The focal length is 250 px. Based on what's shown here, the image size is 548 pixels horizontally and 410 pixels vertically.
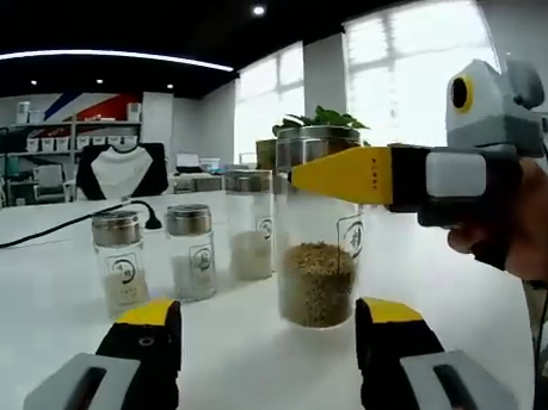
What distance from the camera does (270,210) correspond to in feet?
0.905

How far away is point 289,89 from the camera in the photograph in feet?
10.626

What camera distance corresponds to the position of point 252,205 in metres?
0.260

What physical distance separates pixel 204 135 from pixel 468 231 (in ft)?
18.180

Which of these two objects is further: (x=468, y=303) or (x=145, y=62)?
(x=145, y=62)

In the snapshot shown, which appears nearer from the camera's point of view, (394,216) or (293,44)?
(394,216)

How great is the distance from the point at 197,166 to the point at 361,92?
223.9 cm

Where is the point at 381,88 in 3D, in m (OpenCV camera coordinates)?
(1.124, -1.194, 2.231)

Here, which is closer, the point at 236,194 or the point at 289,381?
the point at 289,381

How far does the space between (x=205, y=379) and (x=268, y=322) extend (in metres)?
0.079

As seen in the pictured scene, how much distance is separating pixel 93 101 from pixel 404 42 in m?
5.341

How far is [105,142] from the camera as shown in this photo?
12.585 ft

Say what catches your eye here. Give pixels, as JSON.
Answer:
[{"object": "black cable", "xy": [36, 236]}]

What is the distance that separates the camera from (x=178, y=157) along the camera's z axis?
308.0cm

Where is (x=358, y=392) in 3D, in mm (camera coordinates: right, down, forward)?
(49, 110, 110)

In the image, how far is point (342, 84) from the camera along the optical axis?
2539mm

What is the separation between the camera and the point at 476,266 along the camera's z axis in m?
0.259

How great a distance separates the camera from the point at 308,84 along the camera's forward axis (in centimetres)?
291.4
